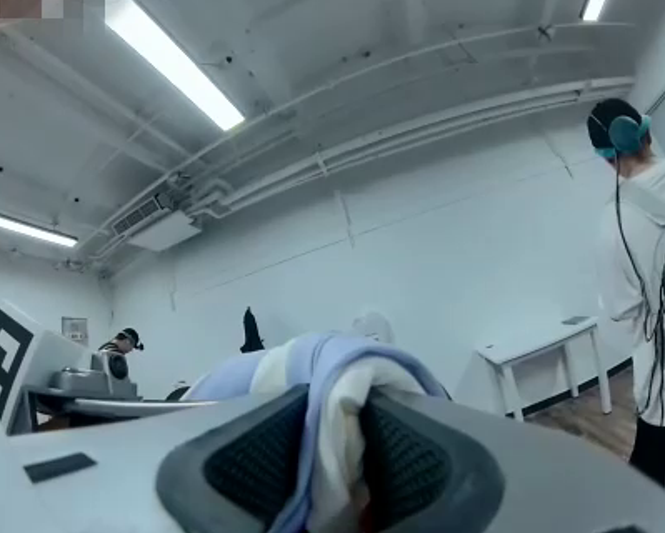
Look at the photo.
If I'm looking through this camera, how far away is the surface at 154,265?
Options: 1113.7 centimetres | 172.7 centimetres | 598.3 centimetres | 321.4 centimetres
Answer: 321.4 centimetres
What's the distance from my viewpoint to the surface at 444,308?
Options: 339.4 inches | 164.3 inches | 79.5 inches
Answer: 79.5 inches
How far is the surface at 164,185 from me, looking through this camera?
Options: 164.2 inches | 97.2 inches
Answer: 97.2 inches
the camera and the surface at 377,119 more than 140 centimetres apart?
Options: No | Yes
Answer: Yes
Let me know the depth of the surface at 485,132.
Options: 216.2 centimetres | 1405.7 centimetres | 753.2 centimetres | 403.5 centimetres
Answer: 216.2 centimetres
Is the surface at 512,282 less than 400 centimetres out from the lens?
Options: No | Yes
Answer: Yes
